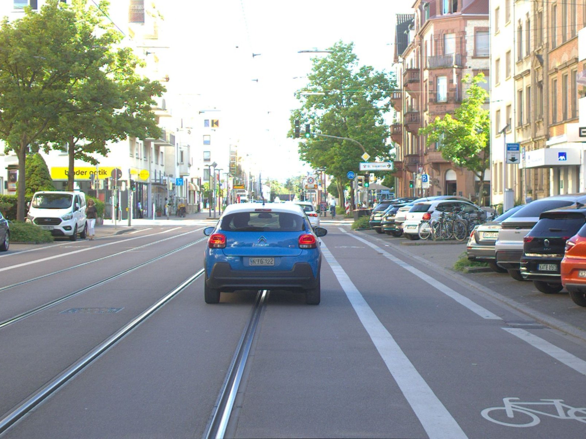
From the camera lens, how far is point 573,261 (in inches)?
682

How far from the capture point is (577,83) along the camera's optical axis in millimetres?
56632

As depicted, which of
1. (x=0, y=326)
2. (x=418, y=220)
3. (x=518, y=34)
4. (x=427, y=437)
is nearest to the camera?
(x=427, y=437)

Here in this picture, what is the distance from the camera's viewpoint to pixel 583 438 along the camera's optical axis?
8.20m

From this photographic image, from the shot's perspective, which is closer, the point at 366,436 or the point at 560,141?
the point at 366,436

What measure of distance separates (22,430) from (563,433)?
3.60 m

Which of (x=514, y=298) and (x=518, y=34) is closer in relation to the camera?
(x=514, y=298)

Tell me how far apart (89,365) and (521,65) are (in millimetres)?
60749

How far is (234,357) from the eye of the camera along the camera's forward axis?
40.2 ft

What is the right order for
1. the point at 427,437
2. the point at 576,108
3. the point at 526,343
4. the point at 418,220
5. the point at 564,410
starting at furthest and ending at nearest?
the point at 576,108 → the point at 418,220 → the point at 526,343 → the point at 564,410 → the point at 427,437

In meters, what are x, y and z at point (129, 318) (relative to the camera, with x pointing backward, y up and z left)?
(-16.13, -1.27, 2.09)

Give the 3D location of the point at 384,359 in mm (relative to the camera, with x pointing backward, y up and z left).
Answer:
(-12079, -1341, -883)

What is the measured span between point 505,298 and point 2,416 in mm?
12835

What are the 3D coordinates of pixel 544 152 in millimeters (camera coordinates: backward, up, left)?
(-55571, 2959, -11184)

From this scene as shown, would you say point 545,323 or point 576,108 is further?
point 576,108

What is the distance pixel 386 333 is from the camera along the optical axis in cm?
1460

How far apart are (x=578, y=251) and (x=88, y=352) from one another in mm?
7750

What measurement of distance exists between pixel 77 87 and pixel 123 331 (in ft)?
108

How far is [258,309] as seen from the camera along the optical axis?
56.9 ft

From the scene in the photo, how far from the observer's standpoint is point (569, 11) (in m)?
57.8

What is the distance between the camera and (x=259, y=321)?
15767 millimetres

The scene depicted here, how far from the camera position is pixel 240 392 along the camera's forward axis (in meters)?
10.2

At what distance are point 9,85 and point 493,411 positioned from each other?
3775cm
